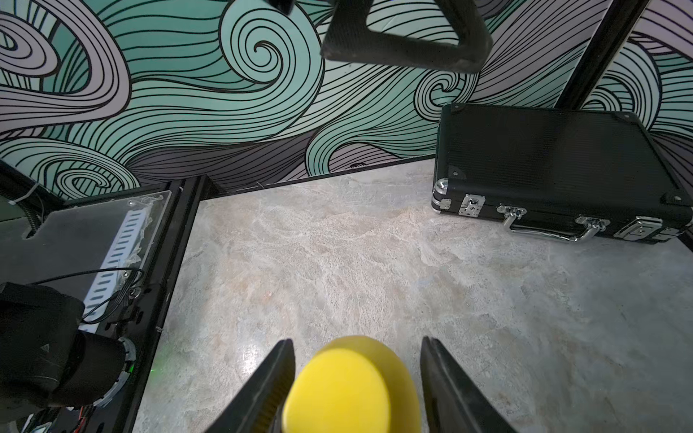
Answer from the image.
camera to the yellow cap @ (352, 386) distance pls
About 6.4 centimeters
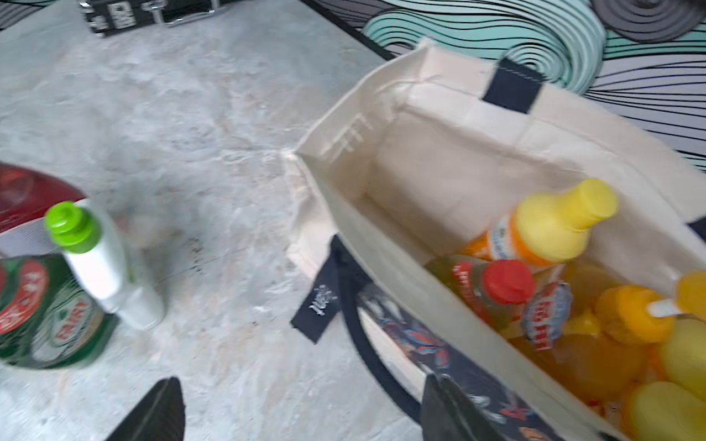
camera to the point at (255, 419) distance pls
About 39.8 centimeters
